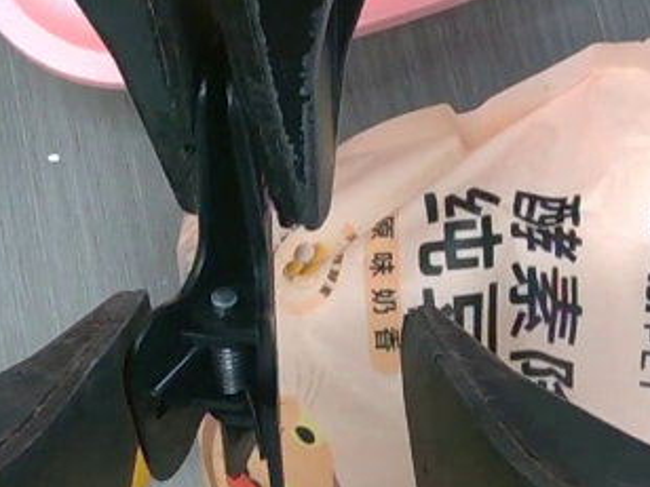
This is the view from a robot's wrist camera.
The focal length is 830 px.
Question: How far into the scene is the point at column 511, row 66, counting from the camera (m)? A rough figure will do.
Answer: 0.45

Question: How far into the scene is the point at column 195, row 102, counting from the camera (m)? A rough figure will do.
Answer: 0.12

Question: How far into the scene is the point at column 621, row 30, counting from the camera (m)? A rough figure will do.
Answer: 0.46

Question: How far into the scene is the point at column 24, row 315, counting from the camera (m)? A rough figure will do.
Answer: 0.39

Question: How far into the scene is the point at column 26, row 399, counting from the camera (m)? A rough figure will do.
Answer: 0.09

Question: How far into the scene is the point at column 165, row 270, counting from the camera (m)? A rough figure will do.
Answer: 0.40

